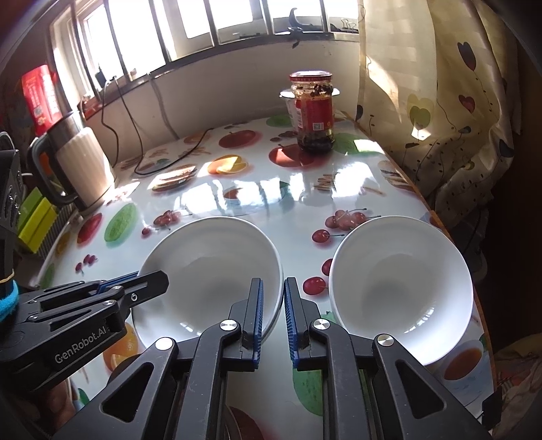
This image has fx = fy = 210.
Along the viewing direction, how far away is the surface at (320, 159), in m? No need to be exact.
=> 0.31 m
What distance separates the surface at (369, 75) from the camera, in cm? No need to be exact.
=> 33 cm
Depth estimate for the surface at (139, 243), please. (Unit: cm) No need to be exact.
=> 26 cm
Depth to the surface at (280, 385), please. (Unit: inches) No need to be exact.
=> 5 in
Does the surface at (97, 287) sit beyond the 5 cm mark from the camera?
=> Yes
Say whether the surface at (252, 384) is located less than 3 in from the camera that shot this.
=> No
